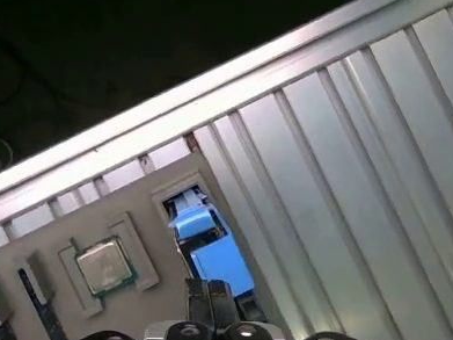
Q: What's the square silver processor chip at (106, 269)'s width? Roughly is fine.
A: 3 centimeters.
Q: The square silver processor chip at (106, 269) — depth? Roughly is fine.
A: 34 centimeters.
